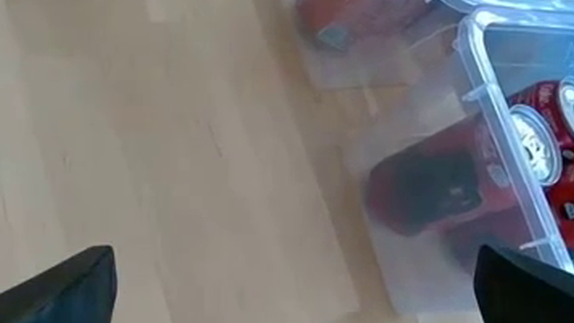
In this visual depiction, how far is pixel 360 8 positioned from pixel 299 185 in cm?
13.7

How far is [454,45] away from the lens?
1.029 feet

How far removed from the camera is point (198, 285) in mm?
317

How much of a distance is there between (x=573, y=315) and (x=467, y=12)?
0.265 m

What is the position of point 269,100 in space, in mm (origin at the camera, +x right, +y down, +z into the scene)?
(-14, -46, 403)

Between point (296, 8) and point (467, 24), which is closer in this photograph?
point (467, 24)

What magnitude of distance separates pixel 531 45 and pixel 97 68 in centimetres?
29.2

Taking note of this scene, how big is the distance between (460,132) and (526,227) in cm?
6.9

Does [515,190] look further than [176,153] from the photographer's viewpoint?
No

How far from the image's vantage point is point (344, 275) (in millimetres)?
379

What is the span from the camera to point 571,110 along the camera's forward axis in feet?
1.267

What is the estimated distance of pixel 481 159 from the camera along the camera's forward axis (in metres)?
0.314

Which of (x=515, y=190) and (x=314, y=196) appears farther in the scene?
(x=314, y=196)

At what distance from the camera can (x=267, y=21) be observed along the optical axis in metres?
0.435

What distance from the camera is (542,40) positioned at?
0.371 m

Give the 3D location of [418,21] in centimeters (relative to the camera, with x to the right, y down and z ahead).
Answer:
(9.0, -9.6, 37.1)

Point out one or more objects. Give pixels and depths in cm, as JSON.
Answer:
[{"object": "red cans", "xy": [571, 206], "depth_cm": 35.8}]

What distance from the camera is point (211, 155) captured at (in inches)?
14.08
